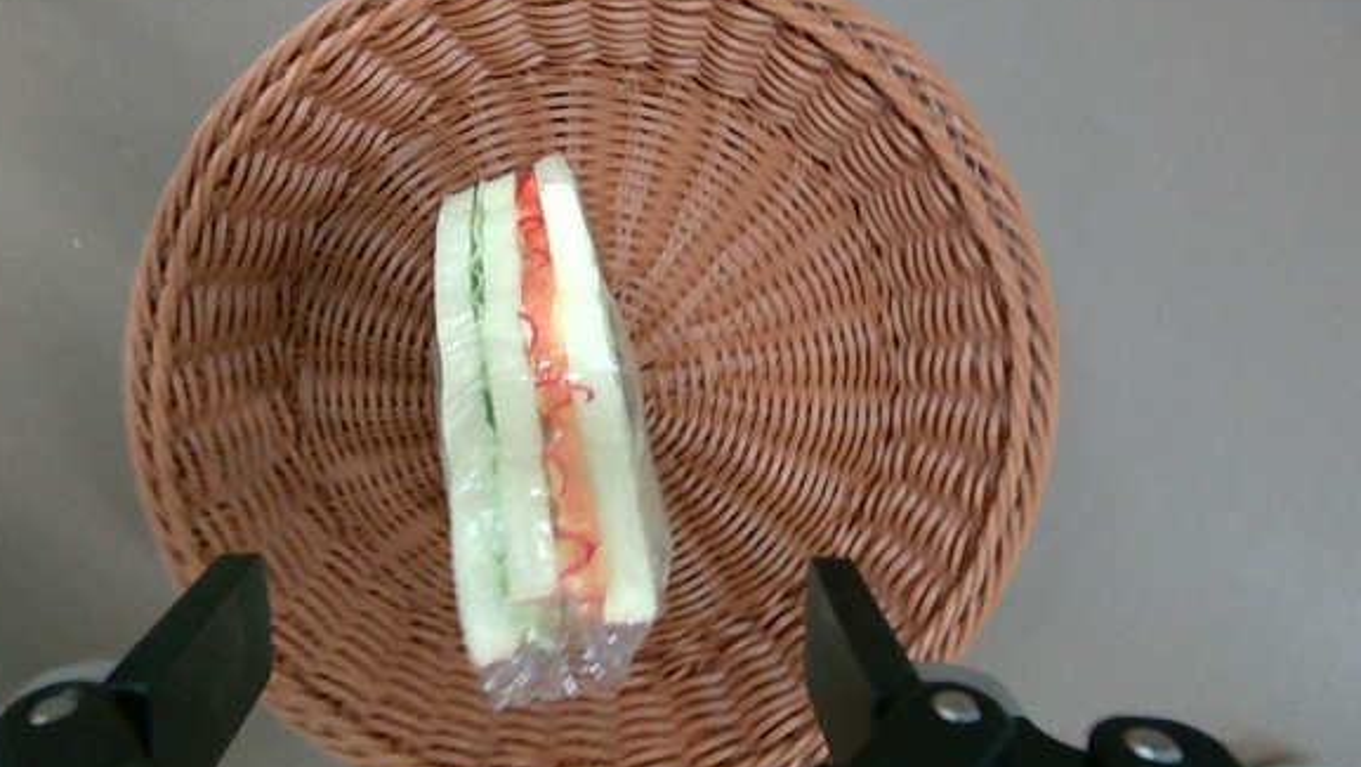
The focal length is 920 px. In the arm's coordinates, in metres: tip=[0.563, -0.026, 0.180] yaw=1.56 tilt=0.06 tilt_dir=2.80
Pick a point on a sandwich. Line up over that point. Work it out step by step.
Sandwich: at (536, 409)
Going straight down, the gripper lands at: (558, 453)
Error right in the image ≈ -0.005 m
Error up in the image ≈ 0.010 m
Image right, in the arm's axes = (cos(yaw), sin(yaw)) = (cos(1.56), sin(1.56)) = (0.011, 1.000)
Image up, in the arm's axes = (-sin(yaw), cos(yaw)) = (-1.000, 0.011)
Move = error right × image right + error up × image up = -0.005 × (0.011, 1.000) + 0.010 × (-1.000, 0.011) = (-0.010, -0.005) m
Goal = tip + move = (0.563, -0.026) + (-0.010, -0.005) = (0.553, -0.031) m
Length of the move = √((-0.010)² + (-0.005)²) = 0.011 m
Lined up to begin with (within 0.02 m)? 0.011 < 0.02, so yes
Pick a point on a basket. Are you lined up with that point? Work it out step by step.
Basket: at (843, 291)
Going straight down, the gripper lands at: (558, 453)
Error right in the image ≈ 0.099 m
Error up in the image ≈ 0.030 m
Image right, in the arm's axes = (cos(yaw), sin(yaw)) = (cos(1.56), sin(1.56)) = (0.011, 1.000)
Image up, in the arm's axes = (-sin(yaw), cos(yaw)) = (-1.000, 0.011)
Move = error right × image right + error up × image up = 0.099 × (0.011, 1.000) + 0.030 × (-1.000, 0.011) = (-0.029, 0.099) m
Goal = tip + move = (0.563, -0.026) + (-0.029, 0.099) = (0.534, 0.073) m
Length of the move = √((-0.029)² + 0.099²) = 0.103 m
Lined up (within 0.02 m)? 0.103 ≥ 0.02, so no
